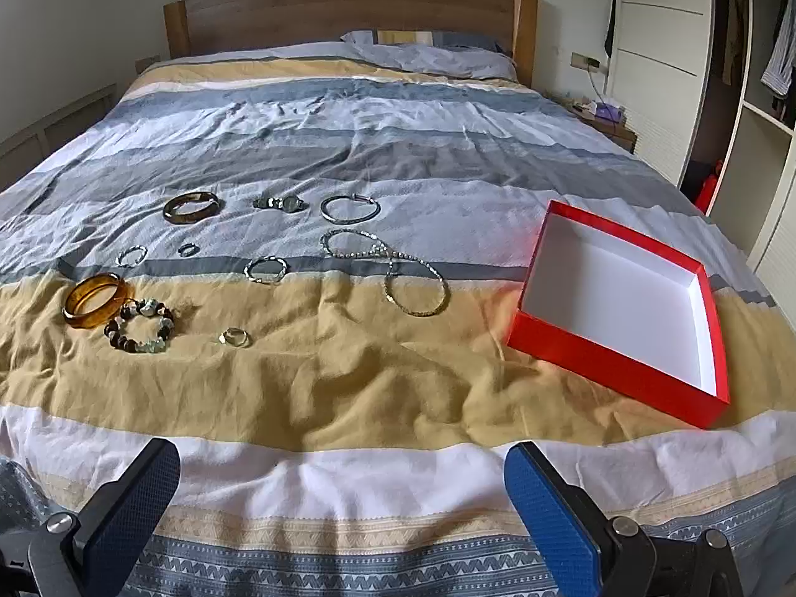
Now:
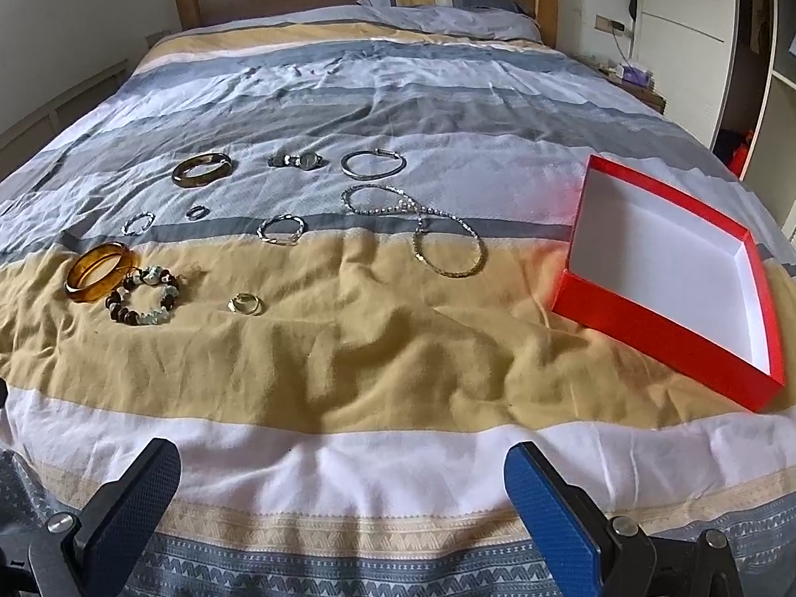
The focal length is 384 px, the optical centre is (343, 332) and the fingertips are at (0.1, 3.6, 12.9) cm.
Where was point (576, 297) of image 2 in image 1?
[529, 333]
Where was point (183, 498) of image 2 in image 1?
[183, 504]
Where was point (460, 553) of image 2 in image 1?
[424, 549]
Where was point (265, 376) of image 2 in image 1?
[254, 401]
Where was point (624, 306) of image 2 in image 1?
[573, 340]
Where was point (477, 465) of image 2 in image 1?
[438, 477]
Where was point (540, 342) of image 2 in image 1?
[495, 373]
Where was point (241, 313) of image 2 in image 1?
[231, 345]
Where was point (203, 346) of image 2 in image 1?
[198, 374]
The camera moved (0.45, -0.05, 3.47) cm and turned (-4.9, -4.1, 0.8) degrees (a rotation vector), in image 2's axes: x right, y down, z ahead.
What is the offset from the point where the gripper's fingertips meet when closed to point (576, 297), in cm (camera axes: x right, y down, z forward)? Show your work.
In image 1: (529, 333)
Lens distortion: too large to triangulate
Depth: about 21.2 cm
Right of the camera: about 14.9 cm
Down from the camera: about -2.2 cm
From the fingertips = (right, down, depth) - fingertips = (14.9, -2.2, 21.2) - (0.1, 3.6, 12.9) = (14.8, -5.8, 8.3) cm
If I closed now, would that point be between the fingertips? no
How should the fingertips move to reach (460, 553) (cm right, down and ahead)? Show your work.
In image 1: (424, 549)
Lens distortion: significant, but it mostly cancels in the depth
Corrected for the turn = (424, 549) rotated by (4.9, 4.1, -0.8) degrees = (452, 510)
Parallax in y = 510 - 553 = -43 px
Pixels from centre = 510 - 332 = 178 px
Depth = (focal length * move down - pixels from centre * move ahead) / parallax = (384 * (-0.05) - 178 * 3.47) / (-43) = (-19.2 - 617.66) / (-43) = -636.86 / (-43) = 14.8 cm
Right of the camera: about 5.3 cm
Down from the camera: about 10.1 cm
From the fingertips = (right, down, depth) - fingertips = (5.3, 10.1, 14.8) - (0.1, 3.6, 12.9) = (5.2, 6.5, 1.9) cm
If I closed now, would that point be between the fingertips? no
